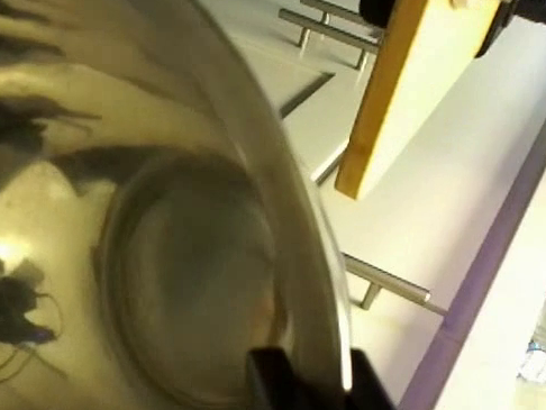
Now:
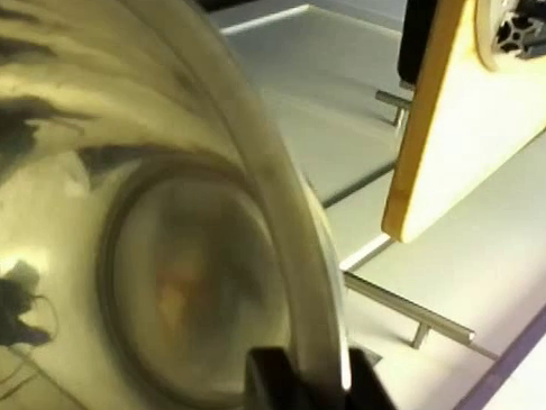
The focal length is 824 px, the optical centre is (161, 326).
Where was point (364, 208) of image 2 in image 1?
hidden
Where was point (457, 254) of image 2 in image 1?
[386, 195]
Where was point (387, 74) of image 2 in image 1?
out of view
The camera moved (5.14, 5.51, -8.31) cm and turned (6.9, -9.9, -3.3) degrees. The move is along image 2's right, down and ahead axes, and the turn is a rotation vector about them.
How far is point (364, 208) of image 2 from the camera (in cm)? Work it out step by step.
Same point in image 1: hidden, so can't triangulate
Estimated depth ≈ 86.6 cm
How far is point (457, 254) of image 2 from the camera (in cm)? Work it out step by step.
Same point in image 1: (386, 195)
Lens distortion: small
With the camera's turn undone = (386, 195) rotated by (-6.9, 9.9, 3.3) degrees = (550, 308)
Shift in x = 550 − 457 = 93 px
Pixels from centre = 550 − 161 = 389 px
Depth = (focal length × move right − pixels from centre × move ahead) ÷ shift = (824 × 5.14 − 389 × (-8.31)) ÷ 93 = (4235.36 − (-3232.59)) ÷ 93 = 7467.95 ÷ 93 = 80.3 cm
